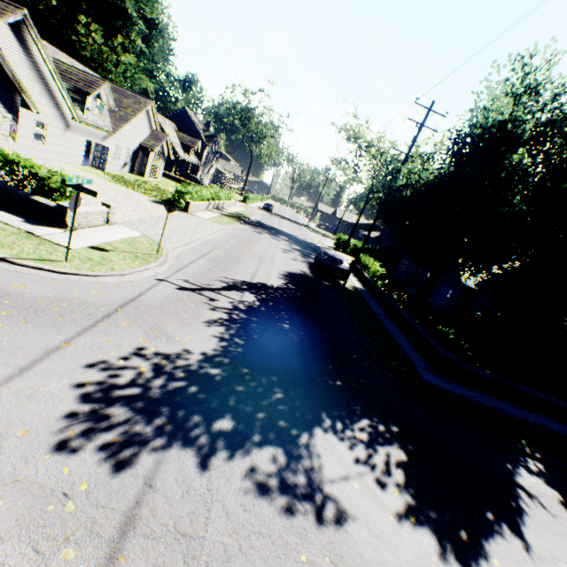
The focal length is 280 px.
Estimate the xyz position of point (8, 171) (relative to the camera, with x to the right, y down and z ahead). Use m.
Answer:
(-10.17, -4.14, 10.48)

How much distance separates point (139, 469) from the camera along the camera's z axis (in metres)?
4.01

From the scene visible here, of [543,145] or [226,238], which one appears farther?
[226,238]

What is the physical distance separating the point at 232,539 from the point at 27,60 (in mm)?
25514

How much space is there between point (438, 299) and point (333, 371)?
24.2m

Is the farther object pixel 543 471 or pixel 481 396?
pixel 481 396

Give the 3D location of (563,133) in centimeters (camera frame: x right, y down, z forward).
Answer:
(1418, -759, 1434)

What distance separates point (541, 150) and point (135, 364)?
58.8 ft

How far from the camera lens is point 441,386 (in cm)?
1059

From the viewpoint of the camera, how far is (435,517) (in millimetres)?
5203

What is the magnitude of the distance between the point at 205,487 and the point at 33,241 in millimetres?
9007

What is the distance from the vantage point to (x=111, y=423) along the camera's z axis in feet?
14.6

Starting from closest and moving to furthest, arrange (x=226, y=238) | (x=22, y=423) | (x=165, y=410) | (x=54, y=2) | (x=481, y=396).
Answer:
(x=22, y=423) → (x=165, y=410) → (x=481, y=396) → (x=226, y=238) → (x=54, y=2)

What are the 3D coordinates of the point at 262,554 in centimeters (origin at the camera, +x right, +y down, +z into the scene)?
(-27, 350, 367)

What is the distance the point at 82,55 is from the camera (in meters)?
49.9

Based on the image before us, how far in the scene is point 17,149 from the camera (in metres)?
18.1

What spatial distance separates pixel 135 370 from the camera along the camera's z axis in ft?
18.5

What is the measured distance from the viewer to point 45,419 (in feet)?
13.6

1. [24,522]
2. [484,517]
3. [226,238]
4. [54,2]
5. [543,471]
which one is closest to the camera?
[24,522]

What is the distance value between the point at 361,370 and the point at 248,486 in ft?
19.4

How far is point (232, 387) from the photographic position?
248 inches

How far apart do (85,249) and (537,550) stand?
13.7 meters

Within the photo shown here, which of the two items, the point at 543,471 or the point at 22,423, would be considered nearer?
the point at 22,423
